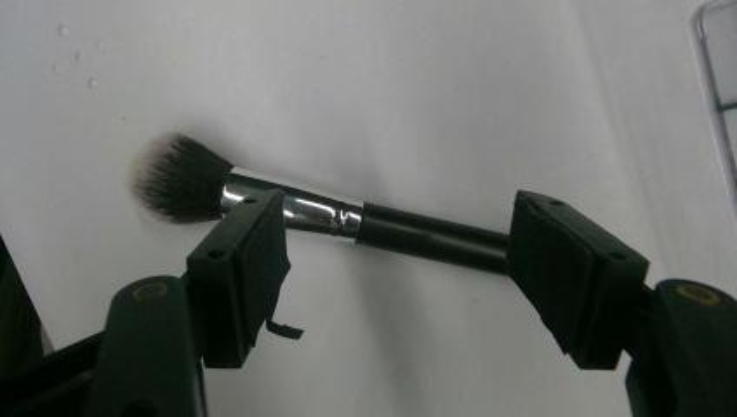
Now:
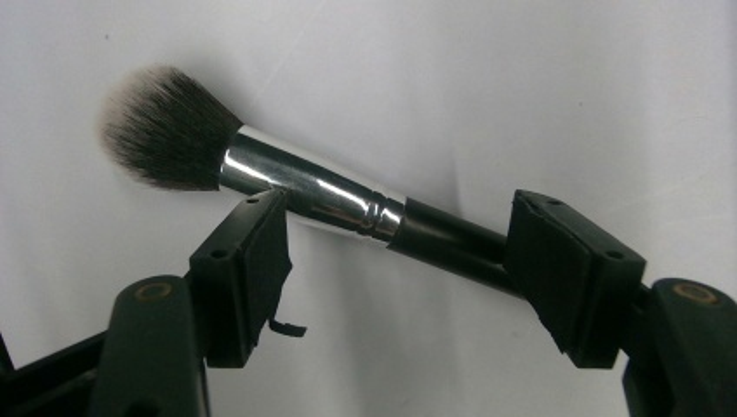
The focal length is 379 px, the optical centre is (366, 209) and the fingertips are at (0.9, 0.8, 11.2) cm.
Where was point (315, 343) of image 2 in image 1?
[309, 347]
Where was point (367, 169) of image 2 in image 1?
[333, 186]
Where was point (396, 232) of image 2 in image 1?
[359, 228]
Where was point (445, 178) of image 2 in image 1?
[395, 184]
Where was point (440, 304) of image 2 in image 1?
[415, 293]
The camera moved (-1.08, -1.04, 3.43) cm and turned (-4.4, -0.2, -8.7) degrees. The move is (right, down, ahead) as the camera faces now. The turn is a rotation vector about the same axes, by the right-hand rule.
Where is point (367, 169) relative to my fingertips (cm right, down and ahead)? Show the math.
Match in image 1: (333, 186)
Lens distortion: small
Corrected for the turn = (333, 186) rotated by (4.4, 0.2, 8.7) degrees = (340, 152)
Parallax in x = 340 - 367 = -27 px
Pixels from centre = 340 - 366 = -26 px
Depth = (focal length * move right - pixels from centre * move ahead) / parallax = (379 * (-1.08) - (-26) * 3.43) / (-27) = (-409.32 - (-89.18)) / (-27) = -320.14 / (-27) = 11.9 cm
Right of the camera = (x - centre x) * depth / focal length = (367 - 366) * 11.9 / 379 = 0.0 cm
Down from the camera = (y - centre y) * depth / focal length = (169 - 209) * 11.9 / 379 = -1.3 cm
From the fingertips = (right, down, depth) - fingertips = (0.0, -1.3, 11.9) - (0.9, 0.8, 11.2) = (-0.9, -2.1, 0.7) cm
Would closing now pinch that exact spot? maybe
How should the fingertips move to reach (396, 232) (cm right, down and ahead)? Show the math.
Match in image 1: (359, 228)
Lens distortion: small
Corrected for the turn = (359, 228) rotated by (4.4, 0.2, 8.7) degrees = (360, 198)
Parallax in x = 360 - 396 = -36 px
Pixels from centre = 360 - 366 = -6 px
Depth = (focal length * move right - pixels from centre * move ahead) / parallax = (379 * (-1.08) - (-6) * 3.43) / (-36) = (-409.32 - (-20.58)) / (-36) = -388.74 / (-36) = 10.8 cm
Right of the camera = (x - centre x) * depth / focal length = (396 - 366) * 10.8 / 379 = 0.9 cm
Down from the camera = (y - centre y) * depth / focal length = (232 - 209) * 10.8 / 379 = 0.7 cm
From the fingertips = (right, down, depth) - fingertips = (0.9, 0.7, 10.8) - (0.9, 0.8, 11.2) = (0.0, -0.1, -0.4) cm
Would closing now pinch that exact spot? yes
